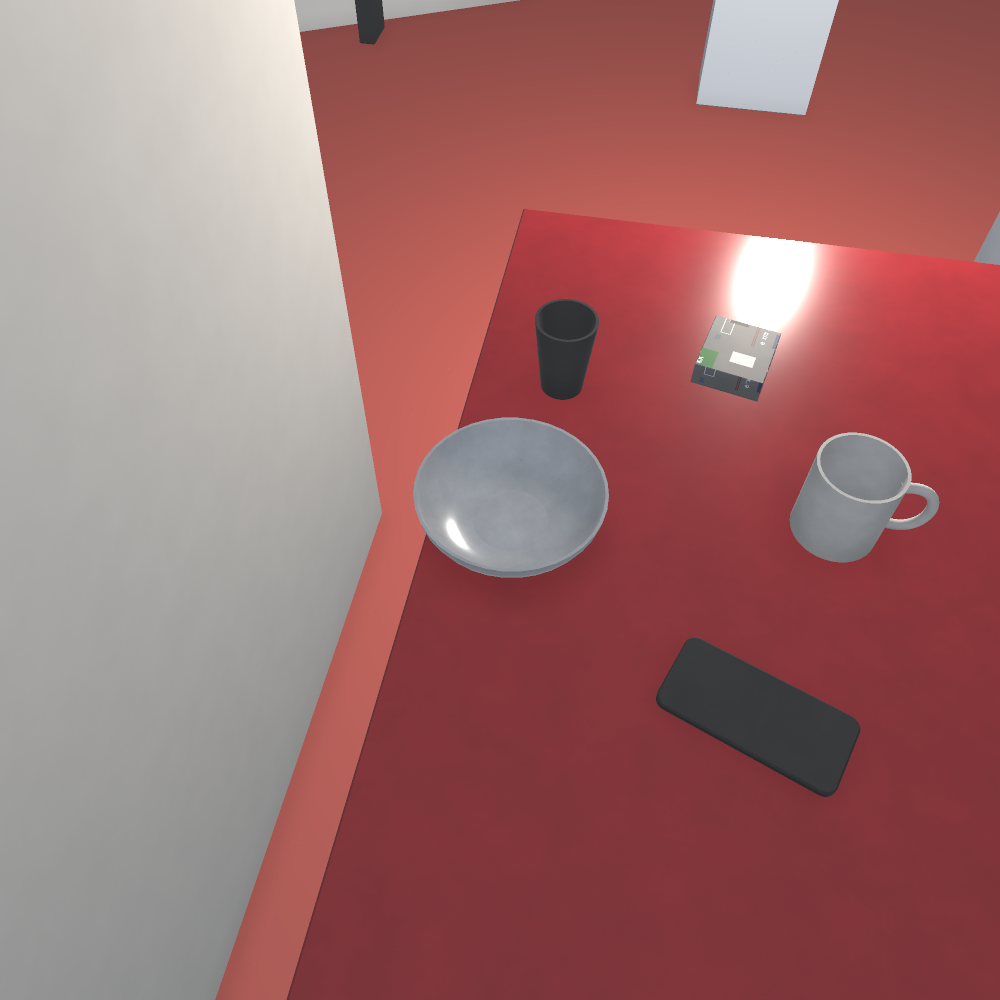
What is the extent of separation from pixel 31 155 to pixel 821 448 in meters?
0.68

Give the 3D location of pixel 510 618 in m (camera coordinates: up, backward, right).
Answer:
(-0.107, -0.796, 0.009)

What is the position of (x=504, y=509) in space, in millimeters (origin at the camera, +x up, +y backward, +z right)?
(-9, -866, 4)

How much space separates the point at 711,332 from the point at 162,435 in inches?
23.49

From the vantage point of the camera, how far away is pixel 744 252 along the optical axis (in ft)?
3.68

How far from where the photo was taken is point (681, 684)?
2.456ft

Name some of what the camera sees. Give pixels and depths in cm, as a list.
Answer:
- mug (847, 517): 78.3 cm
- bowl (511, 496): 87.6 cm

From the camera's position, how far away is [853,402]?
96.2 centimetres

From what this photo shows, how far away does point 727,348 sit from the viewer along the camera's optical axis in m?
0.97

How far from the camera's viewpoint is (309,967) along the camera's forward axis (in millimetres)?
624

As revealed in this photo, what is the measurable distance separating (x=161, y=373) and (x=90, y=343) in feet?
0.40

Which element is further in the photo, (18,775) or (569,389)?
(569,389)

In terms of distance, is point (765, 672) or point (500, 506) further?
point (500, 506)

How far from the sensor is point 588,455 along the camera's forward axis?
85.0 centimetres

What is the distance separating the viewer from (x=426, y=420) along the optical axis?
6.504 feet

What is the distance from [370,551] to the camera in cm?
176.6

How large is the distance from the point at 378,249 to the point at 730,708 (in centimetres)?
190.0

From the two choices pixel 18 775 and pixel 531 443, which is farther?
pixel 531 443
